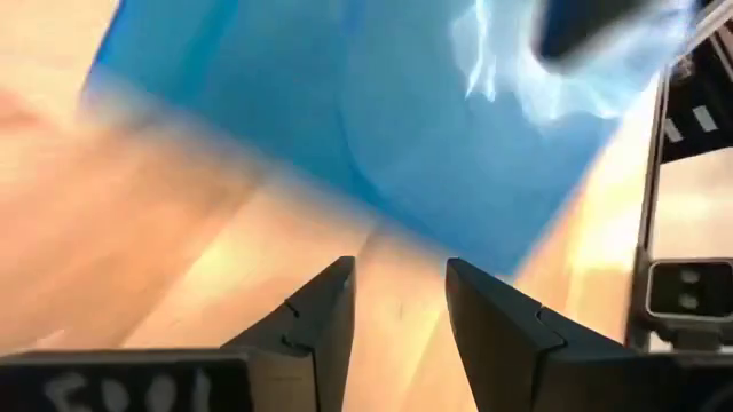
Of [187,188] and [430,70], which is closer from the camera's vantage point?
[187,188]

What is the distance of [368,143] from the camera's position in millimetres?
155

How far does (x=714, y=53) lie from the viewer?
0.481 m

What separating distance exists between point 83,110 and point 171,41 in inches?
1.40

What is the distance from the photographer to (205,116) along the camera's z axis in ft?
0.398

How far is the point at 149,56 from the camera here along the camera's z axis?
115 mm

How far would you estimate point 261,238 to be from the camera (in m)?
0.121

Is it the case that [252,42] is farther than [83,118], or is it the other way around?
[252,42]

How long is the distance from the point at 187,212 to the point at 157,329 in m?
0.033

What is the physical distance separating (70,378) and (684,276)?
0.979ft

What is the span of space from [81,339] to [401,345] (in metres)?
0.101

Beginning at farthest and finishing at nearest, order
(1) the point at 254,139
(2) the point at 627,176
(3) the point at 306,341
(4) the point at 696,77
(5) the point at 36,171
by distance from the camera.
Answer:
(4) the point at 696,77 → (2) the point at 627,176 → (1) the point at 254,139 → (5) the point at 36,171 → (3) the point at 306,341

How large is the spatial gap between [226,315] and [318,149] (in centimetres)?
6.8

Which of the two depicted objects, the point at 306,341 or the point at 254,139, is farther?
the point at 254,139

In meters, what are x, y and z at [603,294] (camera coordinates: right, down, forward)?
(0.147, 0.053, 0.232)

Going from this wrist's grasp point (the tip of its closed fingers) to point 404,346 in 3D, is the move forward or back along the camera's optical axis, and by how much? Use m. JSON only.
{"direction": "forward", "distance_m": 0.036}

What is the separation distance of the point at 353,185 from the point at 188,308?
0.073 metres

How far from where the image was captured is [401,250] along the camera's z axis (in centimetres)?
15.4

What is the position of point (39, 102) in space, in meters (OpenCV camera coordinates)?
(-0.088, -0.029, 0.097)

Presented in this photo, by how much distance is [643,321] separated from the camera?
23.5 centimetres

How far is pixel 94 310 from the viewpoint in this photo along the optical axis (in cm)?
9.3

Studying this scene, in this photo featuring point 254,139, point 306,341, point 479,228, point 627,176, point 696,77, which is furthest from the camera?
point 696,77

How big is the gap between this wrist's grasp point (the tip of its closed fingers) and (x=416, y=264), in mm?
49

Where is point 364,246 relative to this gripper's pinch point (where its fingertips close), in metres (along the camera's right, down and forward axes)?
(-0.012, -0.005, 0.036)

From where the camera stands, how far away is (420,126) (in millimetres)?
174

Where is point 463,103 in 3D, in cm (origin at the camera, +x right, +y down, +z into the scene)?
(4.9, -5.6, 19.3)

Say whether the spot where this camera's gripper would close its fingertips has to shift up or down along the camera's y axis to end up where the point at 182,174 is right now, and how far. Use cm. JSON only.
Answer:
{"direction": "up", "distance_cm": 3.0}
